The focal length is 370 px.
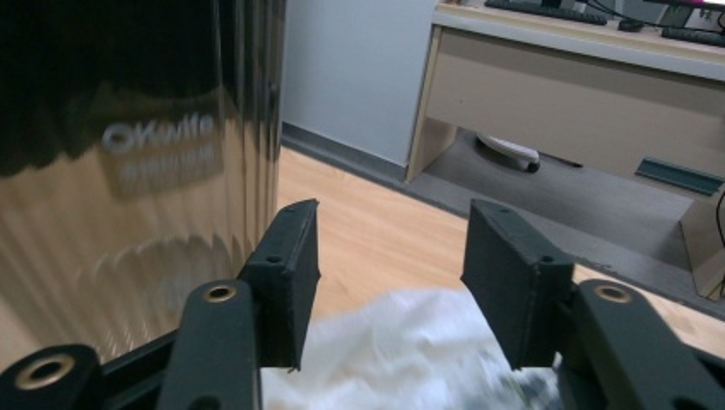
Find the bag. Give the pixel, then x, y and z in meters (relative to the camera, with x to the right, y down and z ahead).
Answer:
[411,359], at (0.039, 0.122, 0.292)

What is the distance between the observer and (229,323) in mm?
57

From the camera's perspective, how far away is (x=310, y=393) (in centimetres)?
26.1

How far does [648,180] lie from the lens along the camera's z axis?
1.207 m

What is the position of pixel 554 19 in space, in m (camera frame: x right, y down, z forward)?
(0.685, -0.657, 1.308)

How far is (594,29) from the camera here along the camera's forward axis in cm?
118.9

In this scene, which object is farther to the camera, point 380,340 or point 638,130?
point 638,130

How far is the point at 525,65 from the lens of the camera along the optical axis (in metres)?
1.253

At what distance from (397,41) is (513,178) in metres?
0.881

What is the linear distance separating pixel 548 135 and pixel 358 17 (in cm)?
85.3

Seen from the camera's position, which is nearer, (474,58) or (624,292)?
(624,292)

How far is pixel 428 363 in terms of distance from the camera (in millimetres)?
290

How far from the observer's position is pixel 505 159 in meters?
1.977

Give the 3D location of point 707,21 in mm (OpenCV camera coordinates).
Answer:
(1227, -652, 1318)

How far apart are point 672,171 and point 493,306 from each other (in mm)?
1435

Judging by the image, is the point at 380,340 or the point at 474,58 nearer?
the point at 380,340

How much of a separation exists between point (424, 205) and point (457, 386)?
0.240 m

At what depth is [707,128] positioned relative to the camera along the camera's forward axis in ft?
3.498
